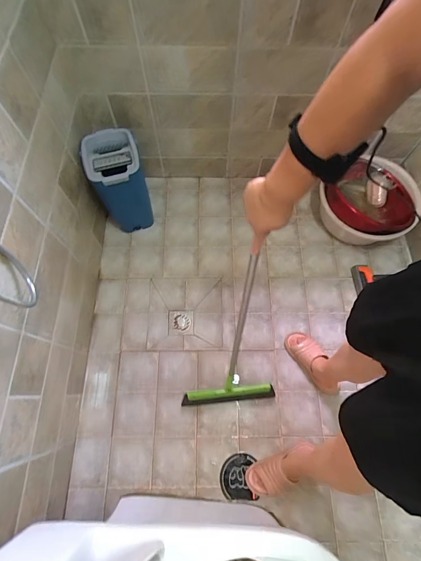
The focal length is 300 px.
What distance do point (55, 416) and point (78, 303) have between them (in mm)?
364

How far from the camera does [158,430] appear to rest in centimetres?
105.4

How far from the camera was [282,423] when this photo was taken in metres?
1.056

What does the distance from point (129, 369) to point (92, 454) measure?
11.79 inches

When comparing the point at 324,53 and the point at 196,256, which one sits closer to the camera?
the point at 324,53

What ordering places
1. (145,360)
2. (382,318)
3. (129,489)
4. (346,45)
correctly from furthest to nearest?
(145,360) > (129,489) > (346,45) > (382,318)

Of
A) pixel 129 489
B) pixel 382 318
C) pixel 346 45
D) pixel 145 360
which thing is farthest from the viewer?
pixel 145 360

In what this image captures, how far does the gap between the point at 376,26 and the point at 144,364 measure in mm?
1117

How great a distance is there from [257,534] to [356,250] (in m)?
1.078

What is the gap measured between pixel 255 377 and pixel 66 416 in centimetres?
65.9

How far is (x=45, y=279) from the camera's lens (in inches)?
32.54

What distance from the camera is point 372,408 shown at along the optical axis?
1.546 feet

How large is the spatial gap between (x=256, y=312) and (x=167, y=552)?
778 mm

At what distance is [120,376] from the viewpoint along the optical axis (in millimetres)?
1111

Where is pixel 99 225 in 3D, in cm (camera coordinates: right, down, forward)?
(-47.6, -23.5, 127.2)

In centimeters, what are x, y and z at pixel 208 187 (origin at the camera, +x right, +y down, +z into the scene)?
(-1.1, -44.4, 141.6)

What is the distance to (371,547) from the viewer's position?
36.21 inches

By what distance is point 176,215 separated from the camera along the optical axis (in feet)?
4.589

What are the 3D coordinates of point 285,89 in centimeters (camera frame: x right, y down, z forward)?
(26.7, -67.6, 105.0)

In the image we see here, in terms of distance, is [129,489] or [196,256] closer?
[129,489]

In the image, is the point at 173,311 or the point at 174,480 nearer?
the point at 174,480

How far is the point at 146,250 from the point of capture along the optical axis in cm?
131.0

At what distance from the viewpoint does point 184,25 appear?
873 mm
